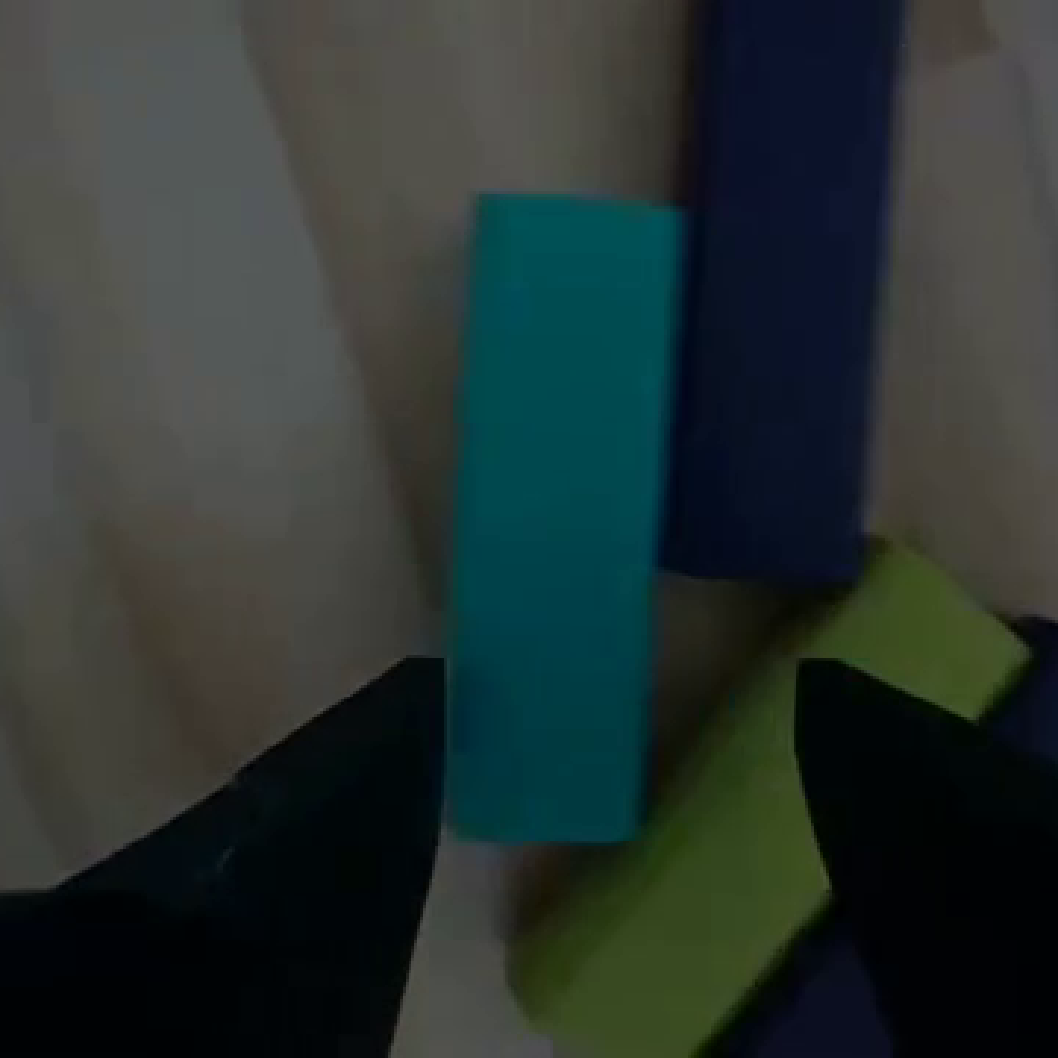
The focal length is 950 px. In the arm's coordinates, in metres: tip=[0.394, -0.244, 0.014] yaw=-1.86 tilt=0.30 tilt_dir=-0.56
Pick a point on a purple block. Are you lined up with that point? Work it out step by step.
Purple block: pixel (777, 295)
Where the gripper would land: (614, 689)
Error right in the image ~ 0.020 m
Error up in the image ~ 0.047 m
Image right, in the arm's axes = (cos(yaw), sin(yaw)) = (cos(-1.86), sin(-1.86)) = (-0.285, -0.958)
Image up, in the arm's axes = (-sin(yaw), cos(yaw)) = (0.958, -0.285)
Move = error right * image right + error up * image up = 0.020 * (-0.285, -0.958) + 0.047 * (0.958, -0.285) = (0.039, -0.033) m
Goal = tip + move = (0.394, -0.244) + (0.039, -0.033) = (0.433, -0.277) m
Distance to move = sqrt(0.039**2 + (-0.033)**2) = 0.051 m
Lined up (within 0.02 m)? 0.051 >= 0.02, so no
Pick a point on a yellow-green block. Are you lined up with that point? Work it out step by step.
Yellow-green block: pixel (742, 794)
Where the gripper would land: (614, 689)
Error right in the image ~ 0.017 m
Error up in the image ~ -0.015 m
Image right, in the arm's axes = (cos(yaw), sin(yaw)) = (cos(-1.86), sin(-1.86)) = (-0.285, -0.958)
Image up, in the arm's axes = (-sin(yaw), cos(yaw)) = (0.958, -0.285)
Move = error right * image right + error up * image up = 0.017 * (-0.285, -0.958) + (-0.015) * (0.958, -0.285) = (-0.019, -0.012) m
Goal = tip + move = (0.394, -0.244) + (-0.019, -0.012) = (0.375, -0.256) m
Distance to move = sqrt((-0.019)**2 + (-0.012)**2) = 0.022 m
Lined up (within 0.02 m)? 0.022 >= 0.02, so no
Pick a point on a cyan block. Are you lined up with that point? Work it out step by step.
Cyan block: pixel (562, 504)
Where the gripper would land: (614, 689)
Error right in the image ~ -0.007 m
Error up in the image ~ 0.022 m
Image right, in the arm's axes = (cos(yaw), sin(yaw)) = (cos(-1.86), sin(-1.86)) = (-0.285, -0.958)
Image up, in the arm's axes = (-sin(yaw), cos(yaw)) = (0.958, -0.285)
Move = error right * image right + error up * image up = -0.007 * (-0.285, -0.958) + 0.022 * (0.958, -0.285) = (0.023, 0.000) m
Goal = tip + move = (0.394, -0.244) + (0.023, 0.000) = (0.417, -0.244) m
Distance to move = sqrt(0.023**2 + 0.000**2) = 0.023 m
Lined up (within 0.02 m)? 0.023 >= 0.02, so no
